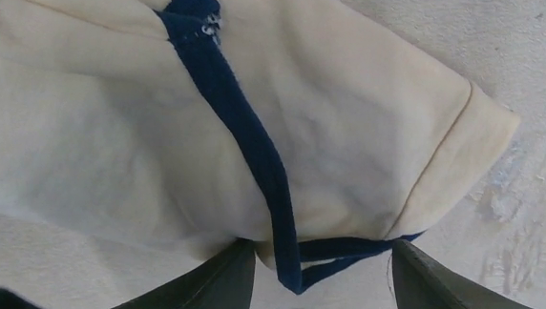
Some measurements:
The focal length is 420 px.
The range from the camera to the point at (152, 285) is 16 cm.
Out of the point at (40, 227) and the point at (236, 158), the one further from the camera is the point at (40, 227).
The distance from the camera to the point at (350, 304) is 20 cm.
Going straight from the point at (224, 200) to the point at (40, 227) covers 6 cm.
From the point at (384, 84) to the point at (236, 158) it is 5 cm.
The point at (384, 84) lies at roughly 12 cm from the camera.
The point at (317, 76) has a depth from the camera of 12 cm.
Along the camera's viewing axis, the point at (224, 200) is 13 cm out.
